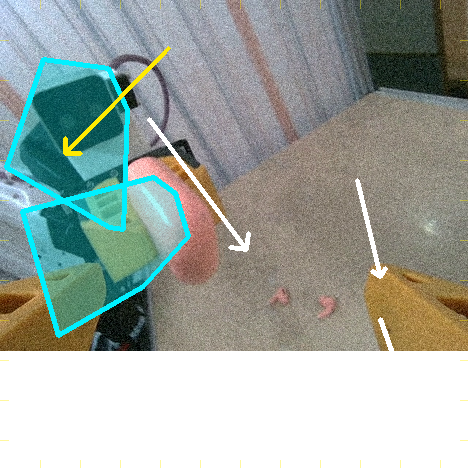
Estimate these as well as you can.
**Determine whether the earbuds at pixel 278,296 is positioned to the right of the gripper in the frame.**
Yes.

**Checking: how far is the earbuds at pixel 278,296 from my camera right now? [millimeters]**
419 mm.

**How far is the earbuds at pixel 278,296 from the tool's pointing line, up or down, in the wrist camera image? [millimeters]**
Down: 276 mm.

